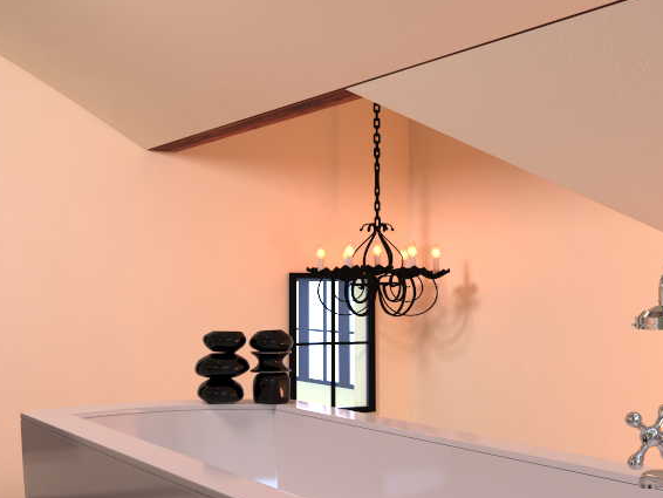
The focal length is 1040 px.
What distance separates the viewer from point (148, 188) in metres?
4.27

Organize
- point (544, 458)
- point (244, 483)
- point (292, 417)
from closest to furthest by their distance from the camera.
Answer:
1. point (244, 483)
2. point (544, 458)
3. point (292, 417)

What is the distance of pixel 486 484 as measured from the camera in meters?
2.17

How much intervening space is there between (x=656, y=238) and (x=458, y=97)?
54.9 inches

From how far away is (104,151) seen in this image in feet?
13.7

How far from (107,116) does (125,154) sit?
19 centimetres

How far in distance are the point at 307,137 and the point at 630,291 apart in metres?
1.59

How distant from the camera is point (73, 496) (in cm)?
224

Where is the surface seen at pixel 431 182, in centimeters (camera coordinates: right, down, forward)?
(46, -31, 485)

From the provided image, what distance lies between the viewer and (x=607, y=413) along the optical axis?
394 centimetres

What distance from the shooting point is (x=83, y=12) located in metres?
3.29

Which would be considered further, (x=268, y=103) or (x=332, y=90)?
(x=268, y=103)

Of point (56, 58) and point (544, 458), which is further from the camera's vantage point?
point (56, 58)

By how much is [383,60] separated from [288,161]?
1.91 m

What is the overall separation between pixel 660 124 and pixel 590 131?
187mm

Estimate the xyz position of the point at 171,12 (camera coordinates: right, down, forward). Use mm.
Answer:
(-473, -701, 3034)

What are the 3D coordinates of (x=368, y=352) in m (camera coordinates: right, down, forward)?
(0.17, 0.47, 4.82)

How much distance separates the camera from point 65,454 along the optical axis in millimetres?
2291

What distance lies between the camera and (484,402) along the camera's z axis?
451 cm

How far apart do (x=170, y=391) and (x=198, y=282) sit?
0.47 metres

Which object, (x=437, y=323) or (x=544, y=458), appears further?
(x=437, y=323)

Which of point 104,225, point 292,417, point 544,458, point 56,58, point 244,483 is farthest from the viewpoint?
point 104,225

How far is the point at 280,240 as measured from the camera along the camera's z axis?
4.60m
